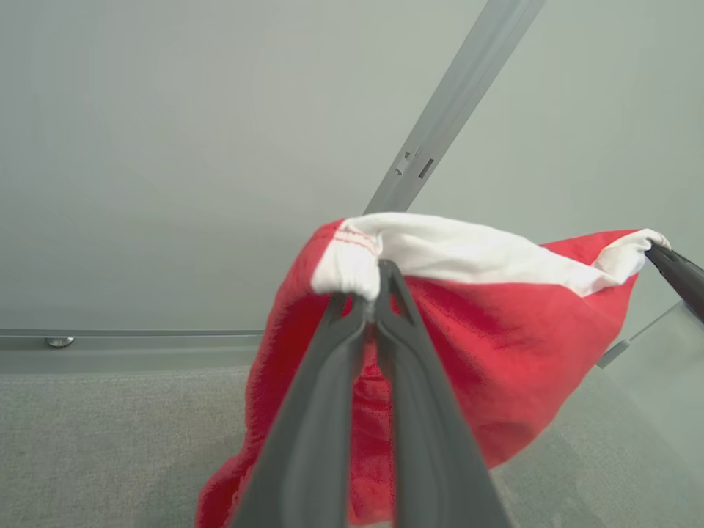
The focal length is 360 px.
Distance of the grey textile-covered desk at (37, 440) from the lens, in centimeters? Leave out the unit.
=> 21.4
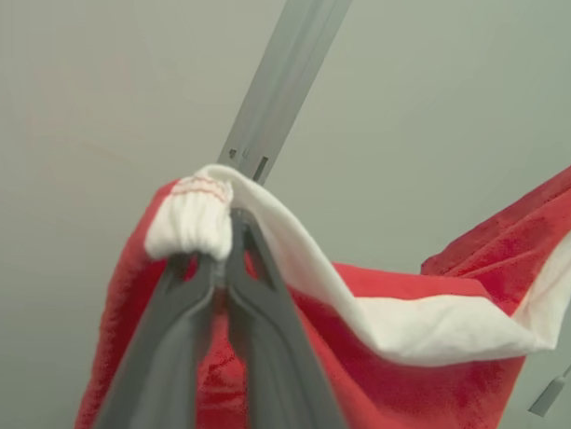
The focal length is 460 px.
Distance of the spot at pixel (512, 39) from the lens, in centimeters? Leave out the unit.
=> 64.6
